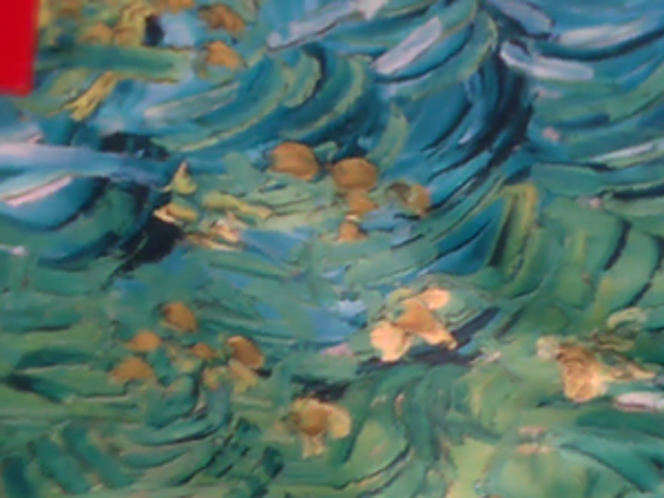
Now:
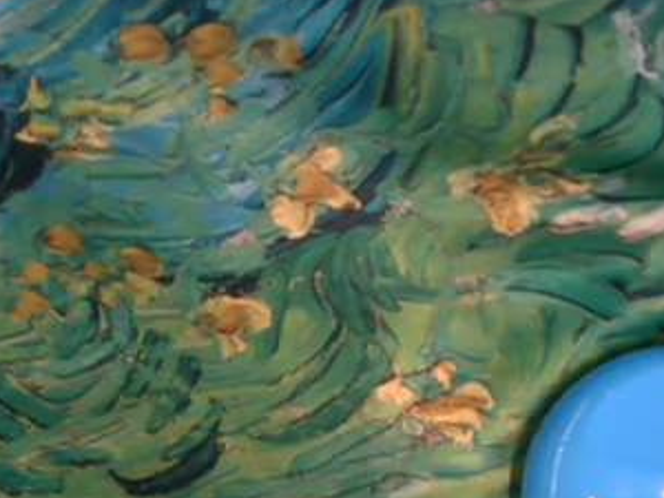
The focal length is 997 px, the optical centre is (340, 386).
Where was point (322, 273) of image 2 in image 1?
[403, 396]
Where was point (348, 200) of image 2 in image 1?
[445, 338]
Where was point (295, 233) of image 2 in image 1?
[388, 356]
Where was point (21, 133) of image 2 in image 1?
[159, 211]
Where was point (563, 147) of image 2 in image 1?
[632, 335]
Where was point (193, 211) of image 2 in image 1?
[301, 316]
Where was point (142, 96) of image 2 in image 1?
[282, 205]
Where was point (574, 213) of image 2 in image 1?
[636, 395]
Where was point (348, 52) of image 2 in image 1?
[470, 211]
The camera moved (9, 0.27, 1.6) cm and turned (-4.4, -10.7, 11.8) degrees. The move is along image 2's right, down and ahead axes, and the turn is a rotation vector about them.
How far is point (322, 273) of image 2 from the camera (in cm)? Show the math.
Same point in image 1: (403, 396)
Lens distortion: small
Without the rotation = (403, 396) rotated by (4.4, 10.7, -11.8) degrees = (586, 286)
Shift in x = 586 - 322 = 264 px
Pixels from centre = 586 - 340 = 246 px
Depth = (focal length * move right - pixels from centre * move ahead) / shift = (997 * 9 - 246 * 1.6) / 264 = (8973 - 393.6) / 264 = 8579.4 / 264 = 32.5 cm
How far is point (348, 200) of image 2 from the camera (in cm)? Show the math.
Same point in image 1: (445, 338)
Lens distortion: small
Without the rotation = (445, 338) rotated by (4.4, 10.7, -11.8) degrees = (619, 217)
Shift in x = 619 - 348 = 271 px
Pixels from centre = 619 - 340 = 279 px
Depth = (focal length * move right - pixels from centre * move ahead) / shift = (997 * 9 - 279 * 1.6) / 271 = (8973 - 446.4) / 271 = 8526.6 / 271 = 31.5 cm
